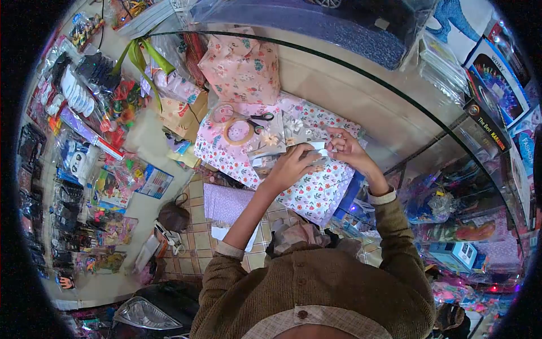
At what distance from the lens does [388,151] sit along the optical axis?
0.54 metres

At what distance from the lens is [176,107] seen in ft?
2.73

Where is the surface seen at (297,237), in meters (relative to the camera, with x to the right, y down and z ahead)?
(0.042, 0.190, 0.448)

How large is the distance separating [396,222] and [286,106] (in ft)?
1.59

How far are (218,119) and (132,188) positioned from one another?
0.88 m

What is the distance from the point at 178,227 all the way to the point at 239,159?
4.190 ft

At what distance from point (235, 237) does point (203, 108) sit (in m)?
0.80

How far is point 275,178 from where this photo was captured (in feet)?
1.29

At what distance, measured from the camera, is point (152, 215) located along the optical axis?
3.887ft

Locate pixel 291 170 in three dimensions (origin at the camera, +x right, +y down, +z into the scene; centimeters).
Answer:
(2.1, 0.5, 38.9)

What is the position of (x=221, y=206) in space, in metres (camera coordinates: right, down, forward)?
(-0.503, 0.314, 1.347)

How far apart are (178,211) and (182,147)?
0.76 m

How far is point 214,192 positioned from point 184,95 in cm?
112.5

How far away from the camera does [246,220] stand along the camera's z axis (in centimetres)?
39.1

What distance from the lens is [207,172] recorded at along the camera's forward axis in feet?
4.42

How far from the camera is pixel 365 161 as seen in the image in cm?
38.6

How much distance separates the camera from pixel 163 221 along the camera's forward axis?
126.8cm

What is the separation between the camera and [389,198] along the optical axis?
363 millimetres
